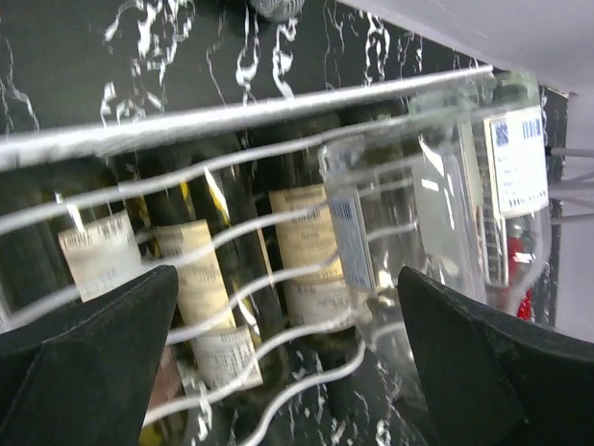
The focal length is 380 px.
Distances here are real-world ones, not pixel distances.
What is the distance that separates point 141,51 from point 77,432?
281mm

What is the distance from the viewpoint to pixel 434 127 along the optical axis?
226mm

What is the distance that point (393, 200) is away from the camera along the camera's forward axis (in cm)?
22.4

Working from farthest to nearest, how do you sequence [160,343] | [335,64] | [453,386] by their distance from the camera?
[335,64] > [160,343] > [453,386]

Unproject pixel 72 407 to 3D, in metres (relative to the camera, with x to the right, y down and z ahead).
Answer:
(-0.047, 0.038, 0.076)

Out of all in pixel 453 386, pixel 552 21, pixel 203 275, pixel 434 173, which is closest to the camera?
pixel 453 386

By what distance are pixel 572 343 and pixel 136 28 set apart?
0.322m

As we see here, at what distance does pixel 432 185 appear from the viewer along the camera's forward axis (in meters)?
0.225

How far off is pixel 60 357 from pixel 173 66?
28.0 cm

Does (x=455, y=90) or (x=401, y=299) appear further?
(x=455, y=90)

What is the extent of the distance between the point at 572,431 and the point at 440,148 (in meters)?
0.185

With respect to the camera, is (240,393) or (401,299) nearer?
(401,299)

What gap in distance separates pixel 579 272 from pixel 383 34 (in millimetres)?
698

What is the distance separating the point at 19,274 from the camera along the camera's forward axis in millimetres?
186

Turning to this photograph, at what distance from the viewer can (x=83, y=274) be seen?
195mm

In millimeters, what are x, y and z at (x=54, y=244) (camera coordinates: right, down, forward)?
(-124, 11, 189)

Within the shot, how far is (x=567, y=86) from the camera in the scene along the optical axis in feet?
2.417

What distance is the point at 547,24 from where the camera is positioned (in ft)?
1.586

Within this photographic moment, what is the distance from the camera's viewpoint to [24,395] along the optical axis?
62 mm

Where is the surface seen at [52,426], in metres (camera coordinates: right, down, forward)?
(-0.047, 0.039, 0.071)

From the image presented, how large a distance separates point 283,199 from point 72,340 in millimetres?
229

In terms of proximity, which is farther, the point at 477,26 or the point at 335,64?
the point at 477,26

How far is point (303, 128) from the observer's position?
0.957 feet
